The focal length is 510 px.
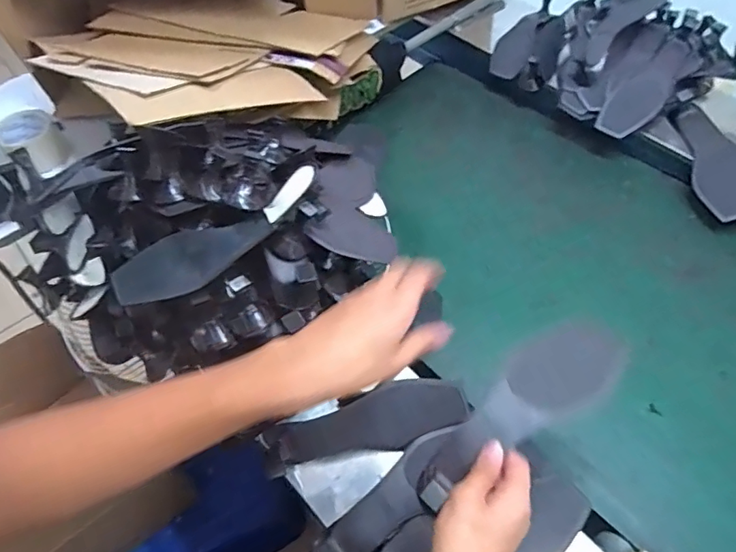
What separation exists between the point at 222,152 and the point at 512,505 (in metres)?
0.45

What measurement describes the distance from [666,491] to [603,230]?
1.298 feet

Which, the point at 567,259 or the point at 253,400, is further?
the point at 567,259

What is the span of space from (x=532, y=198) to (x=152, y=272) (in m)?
0.60

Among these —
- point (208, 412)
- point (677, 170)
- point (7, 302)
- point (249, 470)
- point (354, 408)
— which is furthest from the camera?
point (7, 302)

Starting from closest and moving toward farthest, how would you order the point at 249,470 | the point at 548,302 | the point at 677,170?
the point at 548,302, the point at 677,170, the point at 249,470

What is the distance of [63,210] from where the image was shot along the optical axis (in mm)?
618

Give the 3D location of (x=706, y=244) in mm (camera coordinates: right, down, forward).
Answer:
(510, -47, 773)

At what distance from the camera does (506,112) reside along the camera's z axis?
37.39 inches

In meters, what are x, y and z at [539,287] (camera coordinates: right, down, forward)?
(0.251, 0.016, 0.752)

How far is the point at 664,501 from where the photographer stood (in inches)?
22.53

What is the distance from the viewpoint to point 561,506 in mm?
547

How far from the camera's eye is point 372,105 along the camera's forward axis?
3.318 ft

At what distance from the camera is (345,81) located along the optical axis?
33.51 inches

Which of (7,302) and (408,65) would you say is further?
(7,302)

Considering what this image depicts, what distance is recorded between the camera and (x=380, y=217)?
0.67m

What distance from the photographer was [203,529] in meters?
1.02

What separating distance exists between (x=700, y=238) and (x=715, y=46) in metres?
0.34

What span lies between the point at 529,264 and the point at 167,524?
844 millimetres

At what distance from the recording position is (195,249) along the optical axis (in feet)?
1.78

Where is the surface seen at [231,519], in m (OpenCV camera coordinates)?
(-0.274, 0.489, 1.027)

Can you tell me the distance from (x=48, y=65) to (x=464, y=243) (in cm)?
65.3

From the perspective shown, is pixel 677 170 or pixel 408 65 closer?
pixel 677 170
